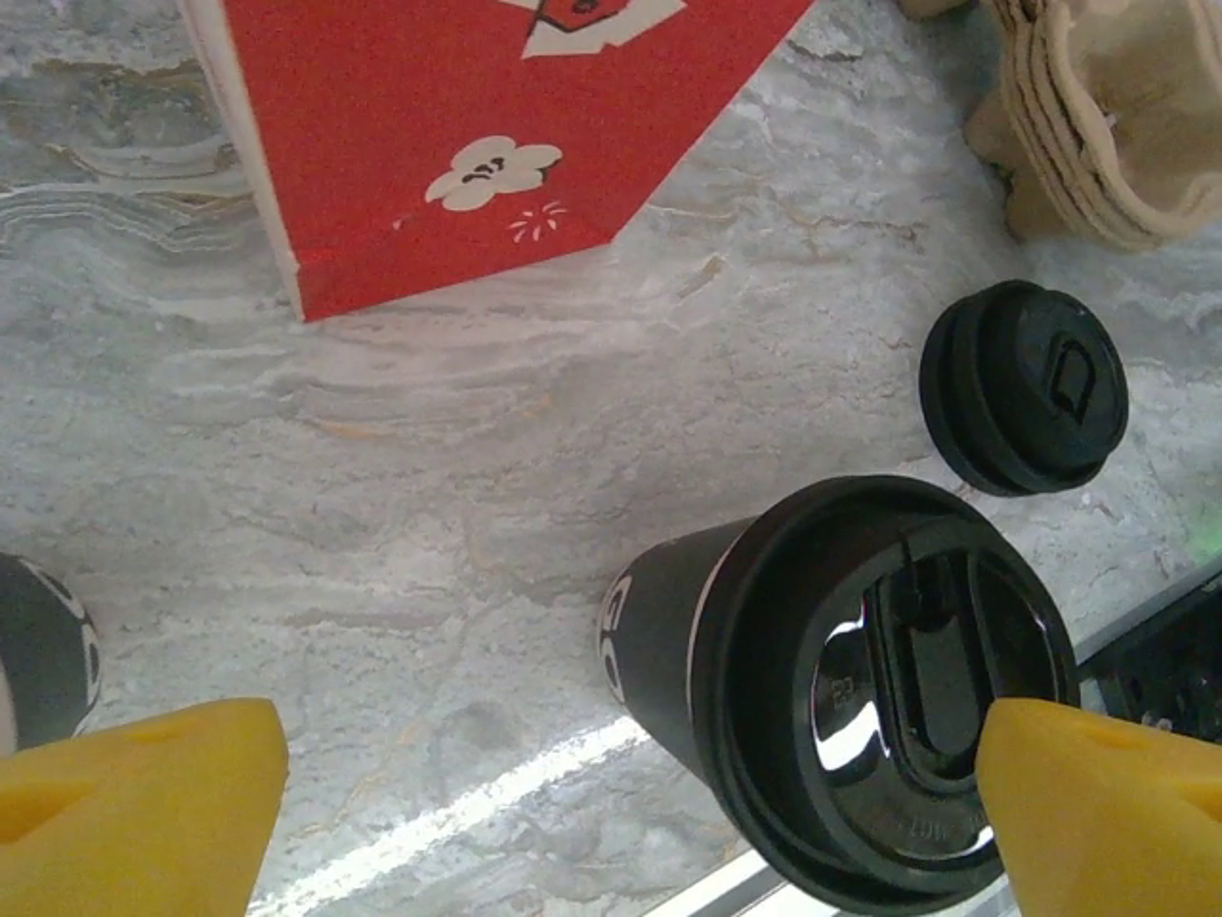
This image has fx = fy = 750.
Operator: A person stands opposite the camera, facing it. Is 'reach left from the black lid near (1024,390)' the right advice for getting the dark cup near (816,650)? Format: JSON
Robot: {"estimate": "no"}
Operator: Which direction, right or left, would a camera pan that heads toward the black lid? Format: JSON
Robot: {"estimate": "right"}
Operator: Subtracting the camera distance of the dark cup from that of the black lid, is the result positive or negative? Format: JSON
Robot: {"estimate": "positive"}
